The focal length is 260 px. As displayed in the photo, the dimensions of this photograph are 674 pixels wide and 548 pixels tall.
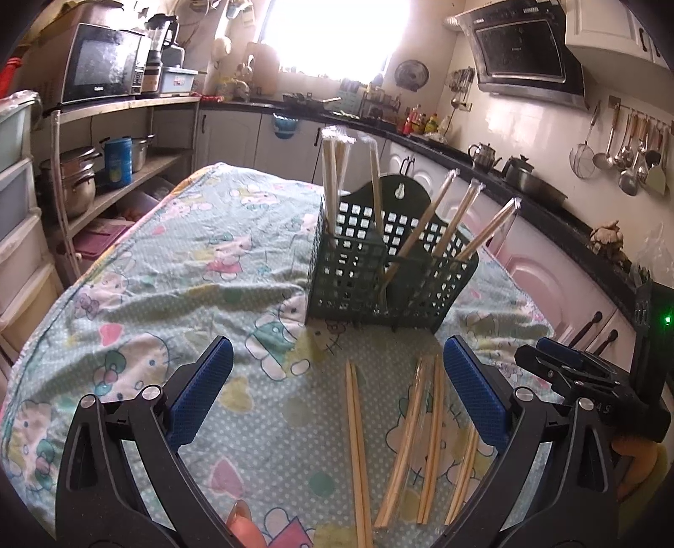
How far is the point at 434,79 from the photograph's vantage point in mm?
1696

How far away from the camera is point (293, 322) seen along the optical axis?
27.5 cm

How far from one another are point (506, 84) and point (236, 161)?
69.30 inches

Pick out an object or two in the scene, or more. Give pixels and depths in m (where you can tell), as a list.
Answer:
- green holder (379, 269): 0.253 m
- range hood (527, 51)

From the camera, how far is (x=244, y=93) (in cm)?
150.9

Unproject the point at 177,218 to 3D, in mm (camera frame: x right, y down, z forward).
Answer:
(-272, -87, 381)

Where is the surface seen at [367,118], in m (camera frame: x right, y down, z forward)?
(0.239, -1.162, 1.759)

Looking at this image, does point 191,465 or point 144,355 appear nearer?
point 191,465

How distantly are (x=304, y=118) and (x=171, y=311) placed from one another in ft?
4.964

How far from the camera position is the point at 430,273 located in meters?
0.262

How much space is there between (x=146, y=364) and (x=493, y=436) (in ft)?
0.825

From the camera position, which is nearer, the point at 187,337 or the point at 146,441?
the point at 146,441

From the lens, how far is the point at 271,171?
5.189 ft

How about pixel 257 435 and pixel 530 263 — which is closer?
pixel 257 435

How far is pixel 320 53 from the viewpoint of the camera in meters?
1.607

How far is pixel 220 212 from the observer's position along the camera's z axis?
436 mm

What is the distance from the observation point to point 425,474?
0.158 metres

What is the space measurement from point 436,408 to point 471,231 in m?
0.697
